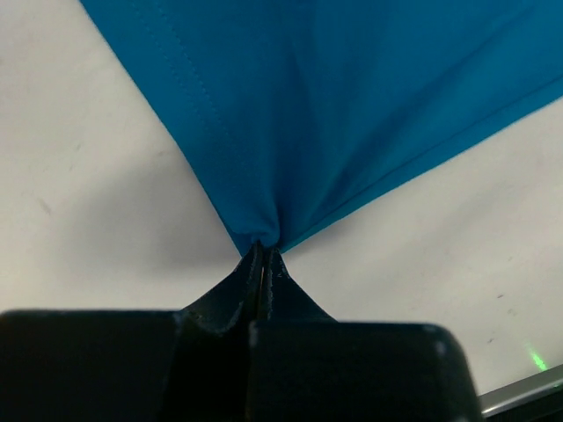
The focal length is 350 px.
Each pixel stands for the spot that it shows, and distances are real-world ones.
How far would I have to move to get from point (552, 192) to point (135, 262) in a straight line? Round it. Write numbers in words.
nineteen centimetres
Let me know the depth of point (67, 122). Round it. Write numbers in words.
twelve centimetres
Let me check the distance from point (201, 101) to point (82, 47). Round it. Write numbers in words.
four centimetres
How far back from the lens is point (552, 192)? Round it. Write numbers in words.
fifteen centimetres
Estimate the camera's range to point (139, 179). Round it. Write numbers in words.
thirteen centimetres
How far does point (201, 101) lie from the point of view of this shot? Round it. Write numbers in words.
twelve centimetres
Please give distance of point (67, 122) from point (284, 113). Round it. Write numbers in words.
eight centimetres
